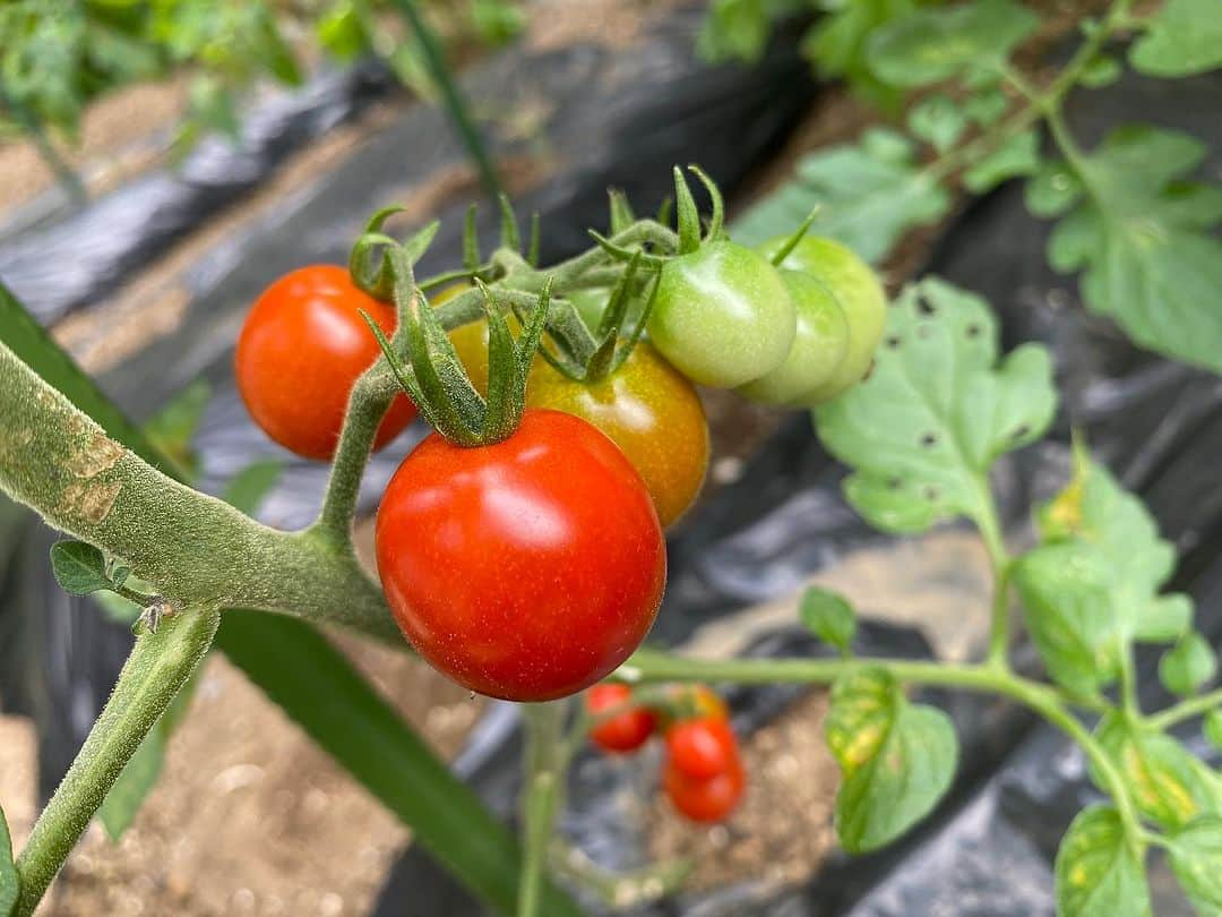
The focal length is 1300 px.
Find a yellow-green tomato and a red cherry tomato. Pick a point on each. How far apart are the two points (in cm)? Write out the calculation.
Yellow-green tomato: pixel (639, 422), depth ≈ 13.8 cm
Red cherry tomato: pixel (523, 558), depth ≈ 12.2 cm
Gap across the image ≈ 1.7 cm
Depth gap = 13.8 - 12.2 = 1.6 cm
Distance = √(gap across the image² + depth gap²) = √(1.7² + 1.6²) = 2.3 cm
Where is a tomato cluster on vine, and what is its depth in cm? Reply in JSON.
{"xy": [549, 419], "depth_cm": 12.6}
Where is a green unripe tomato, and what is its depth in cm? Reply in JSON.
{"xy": [851, 300], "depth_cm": 15.7}
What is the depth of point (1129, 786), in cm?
18.5
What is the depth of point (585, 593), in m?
0.122
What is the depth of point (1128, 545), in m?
0.230
